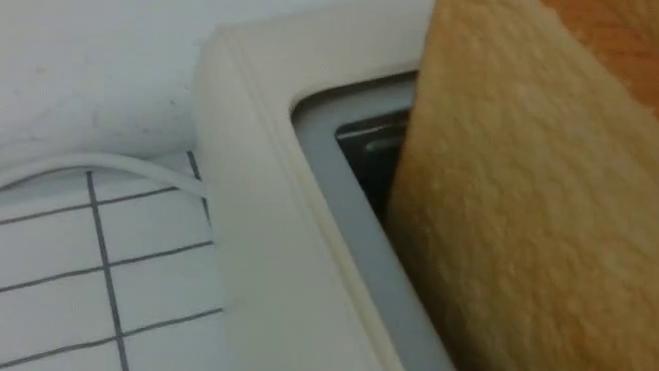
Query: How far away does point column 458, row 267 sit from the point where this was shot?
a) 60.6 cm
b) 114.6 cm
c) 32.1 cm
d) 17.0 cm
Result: d
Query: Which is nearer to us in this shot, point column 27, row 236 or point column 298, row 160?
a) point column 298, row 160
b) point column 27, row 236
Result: a
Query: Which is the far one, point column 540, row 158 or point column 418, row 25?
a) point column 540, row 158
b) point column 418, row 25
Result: b
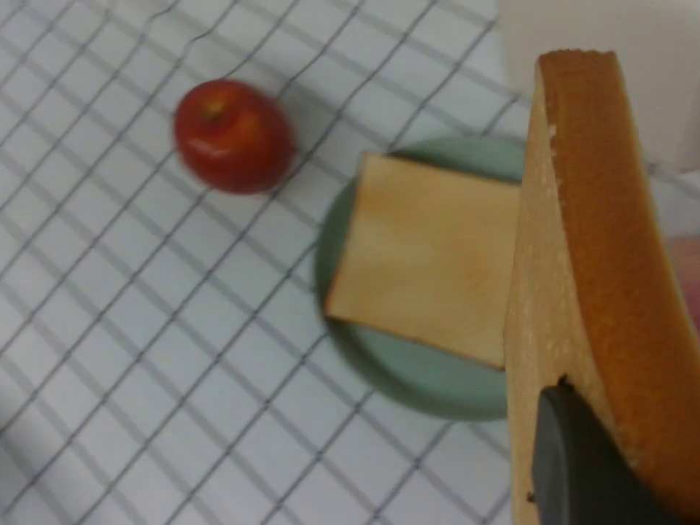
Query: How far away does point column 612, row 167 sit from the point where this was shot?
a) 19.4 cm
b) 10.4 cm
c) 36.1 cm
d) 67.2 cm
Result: b
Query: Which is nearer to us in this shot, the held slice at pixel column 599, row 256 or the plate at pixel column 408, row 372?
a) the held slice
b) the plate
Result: a
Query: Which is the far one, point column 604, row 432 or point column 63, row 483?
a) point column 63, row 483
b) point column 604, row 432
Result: a
